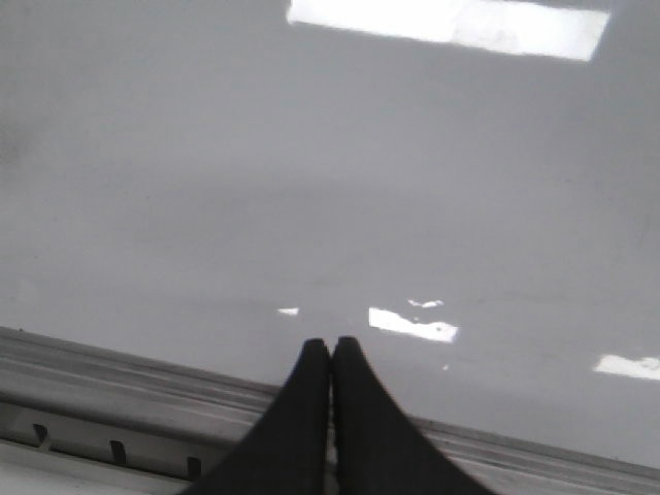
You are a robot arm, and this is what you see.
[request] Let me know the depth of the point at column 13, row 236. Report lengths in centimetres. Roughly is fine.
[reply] 16 centimetres
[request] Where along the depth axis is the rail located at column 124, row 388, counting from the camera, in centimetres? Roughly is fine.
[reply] 15 centimetres
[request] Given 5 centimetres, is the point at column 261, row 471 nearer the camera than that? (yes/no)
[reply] no
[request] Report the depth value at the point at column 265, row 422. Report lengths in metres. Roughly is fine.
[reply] 0.08 metres
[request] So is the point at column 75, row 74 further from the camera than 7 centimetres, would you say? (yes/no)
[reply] yes
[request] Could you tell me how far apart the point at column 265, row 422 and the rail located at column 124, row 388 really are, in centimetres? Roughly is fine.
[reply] 9 centimetres
